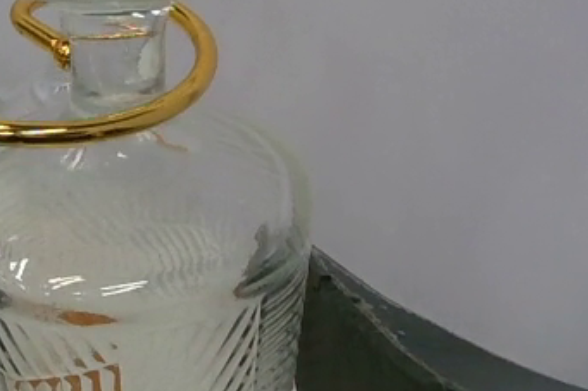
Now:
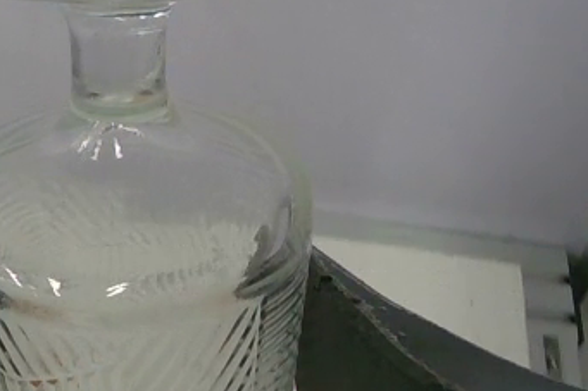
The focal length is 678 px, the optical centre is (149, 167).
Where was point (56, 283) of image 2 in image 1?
moved
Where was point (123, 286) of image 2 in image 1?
moved
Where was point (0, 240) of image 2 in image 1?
moved
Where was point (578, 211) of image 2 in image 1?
out of view
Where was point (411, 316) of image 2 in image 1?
on the gripper
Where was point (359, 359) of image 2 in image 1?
on the gripper
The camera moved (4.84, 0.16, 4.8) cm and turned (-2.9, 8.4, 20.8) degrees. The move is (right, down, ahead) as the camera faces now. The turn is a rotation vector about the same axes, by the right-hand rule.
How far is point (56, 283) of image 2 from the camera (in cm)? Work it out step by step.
Match in image 1: it moved, so can't triangulate
Depth by eye ≈ 9.8 cm
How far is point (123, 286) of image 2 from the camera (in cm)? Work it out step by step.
Match in image 1: it moved, so can't triangulate
Depth by eye ≈ 9.7 cm
